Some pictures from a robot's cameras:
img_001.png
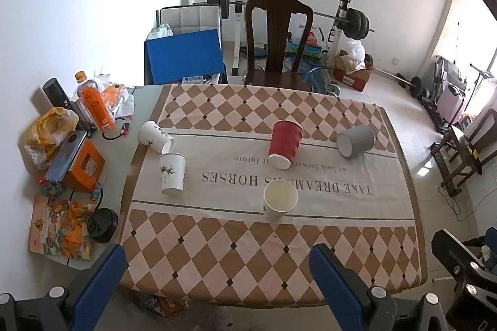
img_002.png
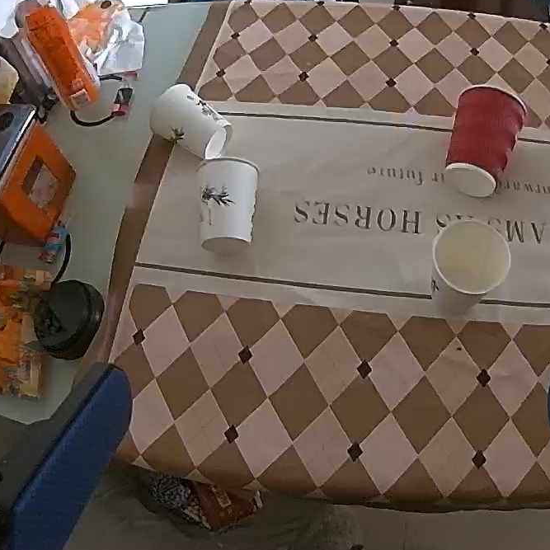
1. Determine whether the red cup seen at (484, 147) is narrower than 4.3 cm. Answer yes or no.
no
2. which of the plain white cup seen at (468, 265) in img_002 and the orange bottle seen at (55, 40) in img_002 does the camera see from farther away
It would be the orange bottle.
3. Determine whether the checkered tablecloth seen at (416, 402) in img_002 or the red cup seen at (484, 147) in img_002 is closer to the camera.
It looks like the checkered tablecloth is nearer.
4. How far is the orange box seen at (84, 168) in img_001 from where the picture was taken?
It's roughly 51.4 cm from the lens.
